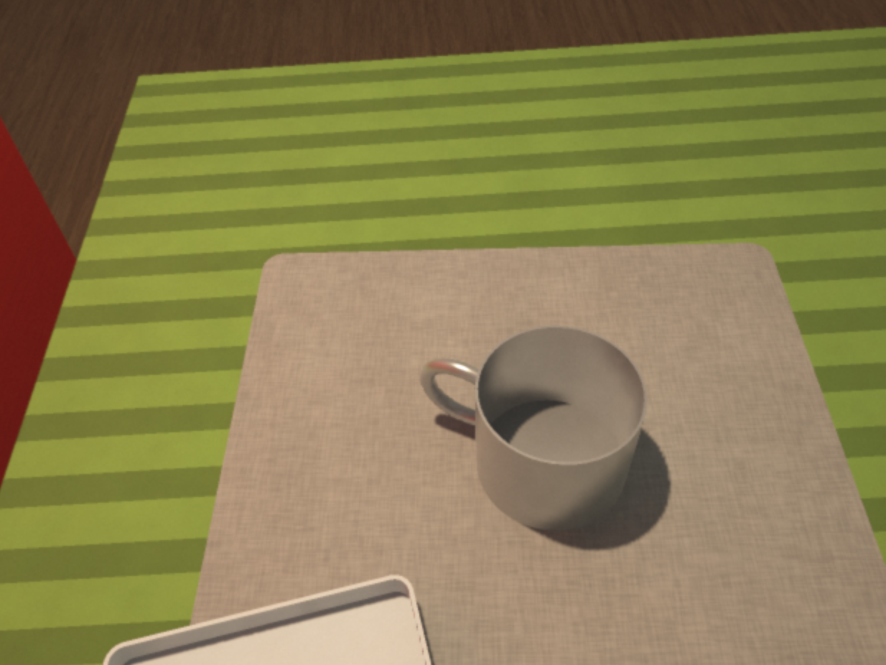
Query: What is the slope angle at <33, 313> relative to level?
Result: 90°.
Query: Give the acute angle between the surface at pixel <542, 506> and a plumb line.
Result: 1°.
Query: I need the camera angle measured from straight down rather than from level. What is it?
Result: 40°.
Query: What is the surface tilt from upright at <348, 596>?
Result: 3°.
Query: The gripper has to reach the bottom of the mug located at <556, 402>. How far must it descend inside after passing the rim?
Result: 7.6cm.
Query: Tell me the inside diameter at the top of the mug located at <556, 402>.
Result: 9.4cm.
